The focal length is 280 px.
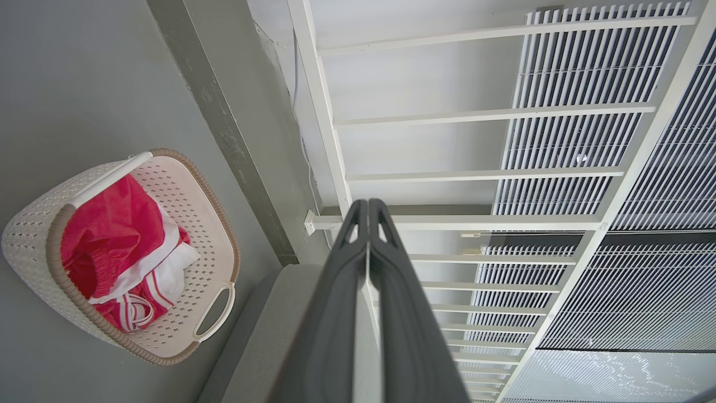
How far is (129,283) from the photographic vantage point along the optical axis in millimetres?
396

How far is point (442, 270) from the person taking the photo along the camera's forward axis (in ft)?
4.157

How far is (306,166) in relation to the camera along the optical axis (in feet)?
3.411

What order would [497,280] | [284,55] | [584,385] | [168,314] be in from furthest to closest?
[584,385]
[497,280]
[284,55]
[168,314]

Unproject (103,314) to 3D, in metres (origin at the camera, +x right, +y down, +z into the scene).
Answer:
(-0.366, 0.175, 0.372)

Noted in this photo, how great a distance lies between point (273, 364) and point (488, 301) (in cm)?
104.5

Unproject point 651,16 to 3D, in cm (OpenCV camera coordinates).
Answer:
(67.3, -40.4, 57.5)

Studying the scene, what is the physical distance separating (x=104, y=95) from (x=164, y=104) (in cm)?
11.2

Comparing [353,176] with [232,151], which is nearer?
[232,151]

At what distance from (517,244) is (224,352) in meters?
1.029

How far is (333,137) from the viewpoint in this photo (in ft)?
2.509

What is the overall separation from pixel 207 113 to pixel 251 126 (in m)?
0.104

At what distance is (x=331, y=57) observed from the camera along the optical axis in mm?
872

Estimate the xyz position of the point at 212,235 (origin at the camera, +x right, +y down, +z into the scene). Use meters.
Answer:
(-0.271, 0.081, 0.503)

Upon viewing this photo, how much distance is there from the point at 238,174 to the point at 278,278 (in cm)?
29.7

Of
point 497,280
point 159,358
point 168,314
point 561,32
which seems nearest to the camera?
point 159,358

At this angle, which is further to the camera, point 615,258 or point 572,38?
point 615,258

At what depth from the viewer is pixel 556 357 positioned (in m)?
1.469

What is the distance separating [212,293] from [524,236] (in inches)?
41.04

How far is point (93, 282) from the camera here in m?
0.340

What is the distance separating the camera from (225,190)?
689mm

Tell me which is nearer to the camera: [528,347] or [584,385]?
[528,347]

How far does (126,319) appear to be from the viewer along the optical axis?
402 mm
